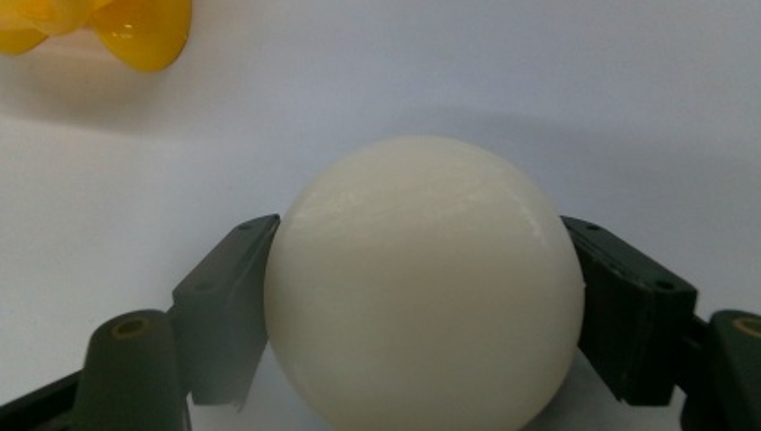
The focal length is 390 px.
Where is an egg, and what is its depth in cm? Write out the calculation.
Location: (424, 284)
Endpoints: (266, 283), (582, 283)
Span in pixels = 582 - 266 = 316 px
Physical span ~ 5.6 cm
Depth = focal length * physical span / span in pixels = 390 * 5.6 / 316 = 6.9 cm
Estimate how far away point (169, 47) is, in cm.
13.3
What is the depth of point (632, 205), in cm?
10.5
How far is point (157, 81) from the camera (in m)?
0.14
